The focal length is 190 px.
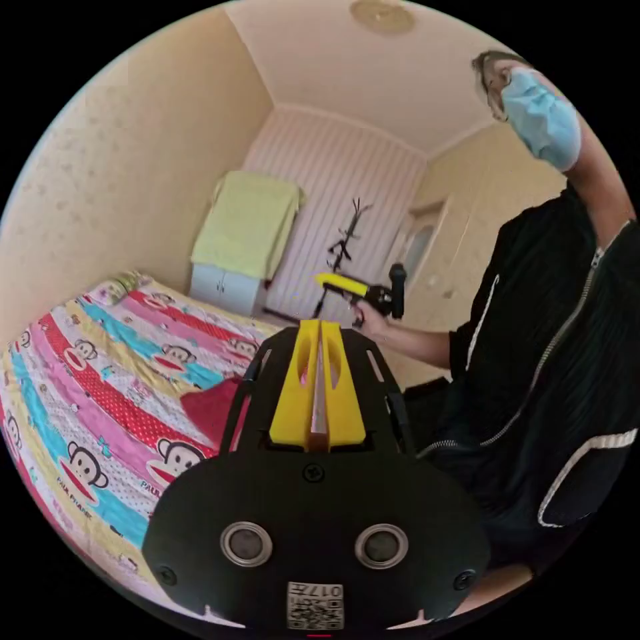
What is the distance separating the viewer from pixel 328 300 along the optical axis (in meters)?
2.625

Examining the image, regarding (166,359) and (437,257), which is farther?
(437,257)

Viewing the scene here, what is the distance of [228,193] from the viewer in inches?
65.46

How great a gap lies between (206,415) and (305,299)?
7.252 ft

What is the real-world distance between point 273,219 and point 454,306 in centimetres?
191.8

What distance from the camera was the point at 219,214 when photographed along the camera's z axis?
171.6 cm

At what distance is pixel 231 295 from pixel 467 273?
230.1cm

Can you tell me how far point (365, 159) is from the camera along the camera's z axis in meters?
1.903

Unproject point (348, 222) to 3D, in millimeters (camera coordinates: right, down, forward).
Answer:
(332, -1379, 2255)

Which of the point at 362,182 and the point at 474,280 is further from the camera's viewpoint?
the point at 362,182

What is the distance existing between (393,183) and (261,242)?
1977mm

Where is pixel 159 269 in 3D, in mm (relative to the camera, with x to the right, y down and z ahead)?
(-1574, -548, 1347)

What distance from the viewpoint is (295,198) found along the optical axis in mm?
1819

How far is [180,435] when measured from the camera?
0.447m

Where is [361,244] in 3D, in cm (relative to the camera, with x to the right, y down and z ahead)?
(51.0, -111.2, 237.2)

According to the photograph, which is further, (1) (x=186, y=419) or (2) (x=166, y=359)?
(2) (x=166, y=359)

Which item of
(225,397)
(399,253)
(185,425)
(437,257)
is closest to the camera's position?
(185,425)

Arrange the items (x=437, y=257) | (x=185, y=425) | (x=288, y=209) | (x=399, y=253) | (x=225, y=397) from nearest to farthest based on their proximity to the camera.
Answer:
(x=185, y=425), (x=225, y=397), (x=437, y=257), (x=288, y=209), (x=399, y=253)

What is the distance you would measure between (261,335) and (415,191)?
2.839 metres

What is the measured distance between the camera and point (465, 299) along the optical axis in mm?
1002

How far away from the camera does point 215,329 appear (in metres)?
0.988

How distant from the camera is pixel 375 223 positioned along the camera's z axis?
2.282 m

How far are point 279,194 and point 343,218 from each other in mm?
895
